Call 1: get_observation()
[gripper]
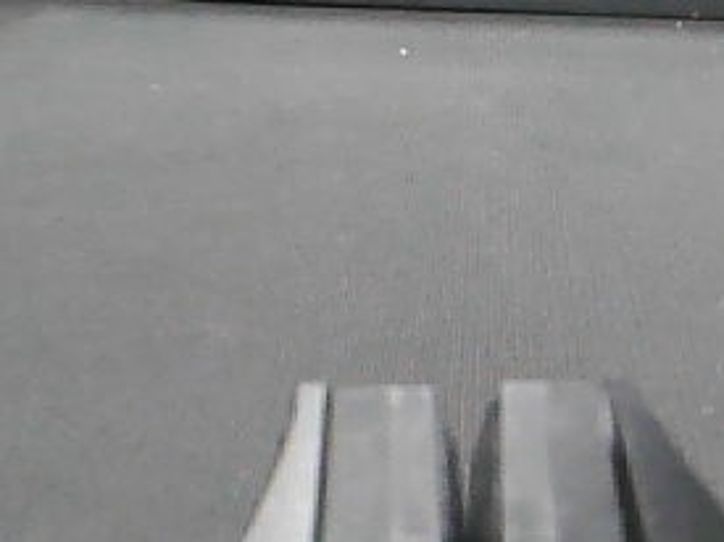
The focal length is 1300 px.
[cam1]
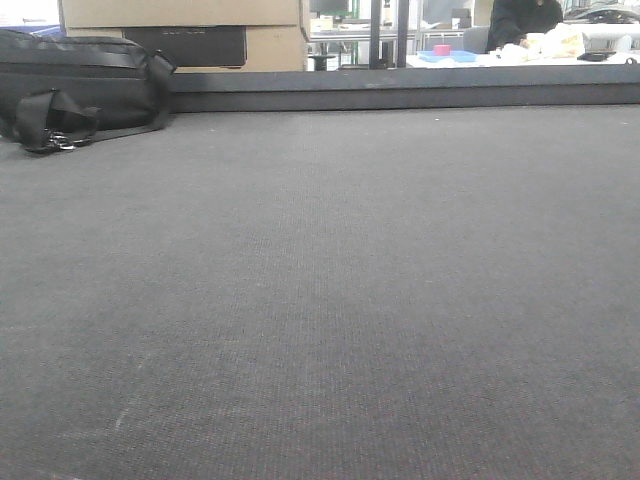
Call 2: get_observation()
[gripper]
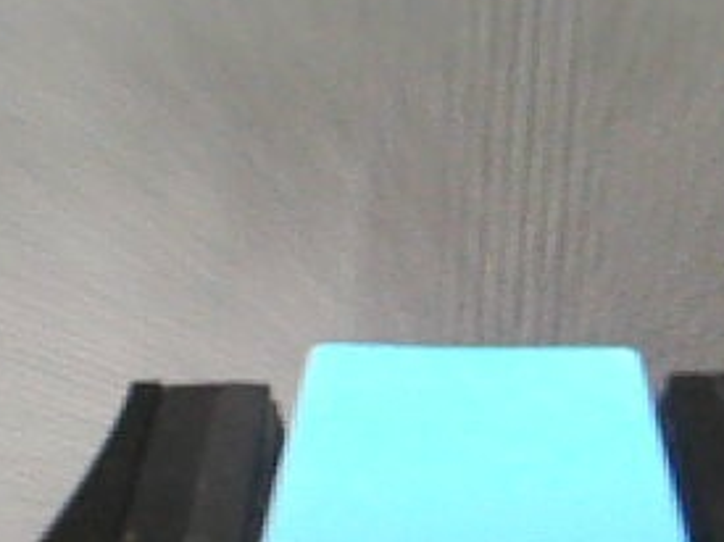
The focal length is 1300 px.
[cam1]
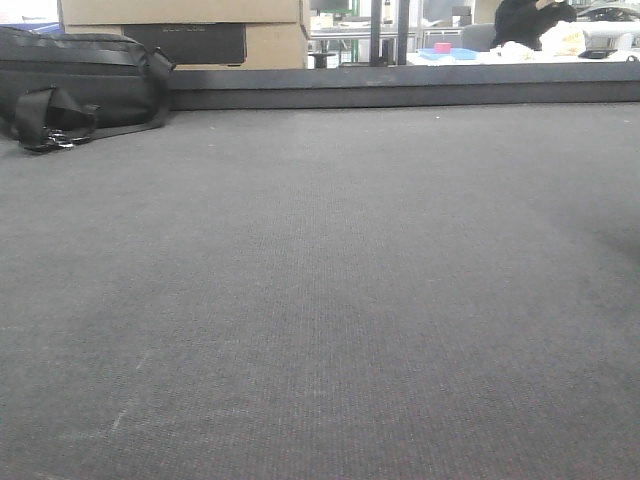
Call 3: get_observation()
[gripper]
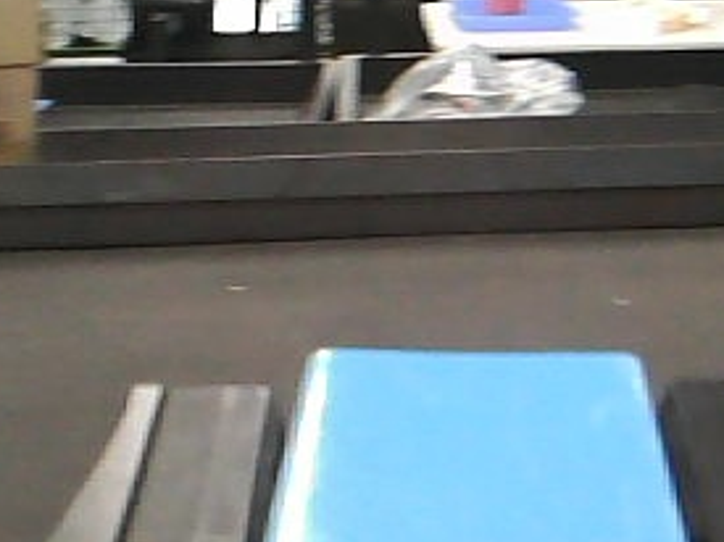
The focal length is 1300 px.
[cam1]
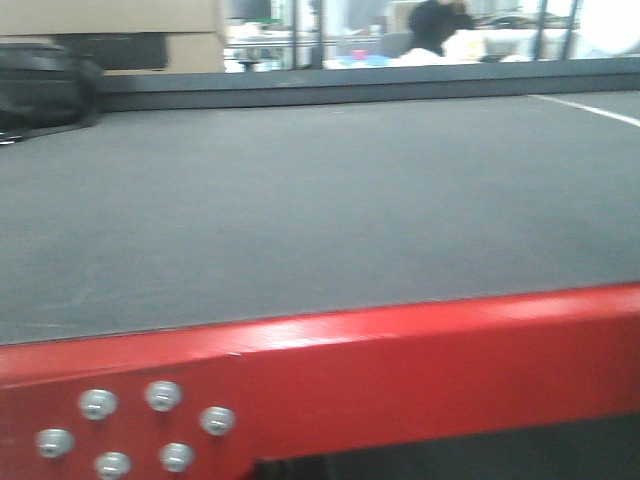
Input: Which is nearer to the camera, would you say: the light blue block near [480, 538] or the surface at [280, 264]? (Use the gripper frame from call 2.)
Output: The light blue block near [480, 538] sits closer.
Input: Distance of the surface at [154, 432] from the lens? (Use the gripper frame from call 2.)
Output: Roughly 0.105 m.
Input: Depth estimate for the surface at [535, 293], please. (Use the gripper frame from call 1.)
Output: It's 0.508 m away.
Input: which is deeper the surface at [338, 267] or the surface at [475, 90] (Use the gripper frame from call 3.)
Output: It's the surface at [475, 90].
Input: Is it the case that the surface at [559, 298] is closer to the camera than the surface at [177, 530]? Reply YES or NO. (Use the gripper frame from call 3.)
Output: NO
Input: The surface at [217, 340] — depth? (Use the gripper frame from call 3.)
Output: Its depth is about 0.933 m.
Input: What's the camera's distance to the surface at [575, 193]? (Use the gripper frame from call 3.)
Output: Somewhere near 1.113 m.
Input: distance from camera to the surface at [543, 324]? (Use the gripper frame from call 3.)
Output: It's about 0.938 m away.
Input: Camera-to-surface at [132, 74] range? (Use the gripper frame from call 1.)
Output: Estimated at 0.777 m.
